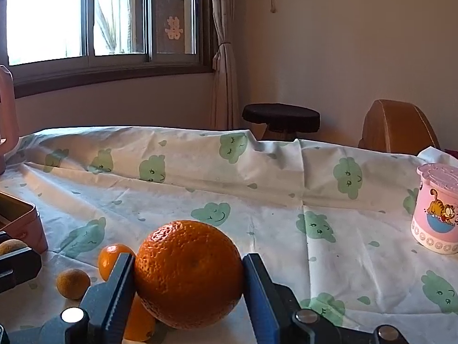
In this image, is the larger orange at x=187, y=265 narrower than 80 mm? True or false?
true
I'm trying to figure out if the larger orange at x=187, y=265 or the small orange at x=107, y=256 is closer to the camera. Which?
the larger orange
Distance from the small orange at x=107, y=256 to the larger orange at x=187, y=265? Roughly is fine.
6 in
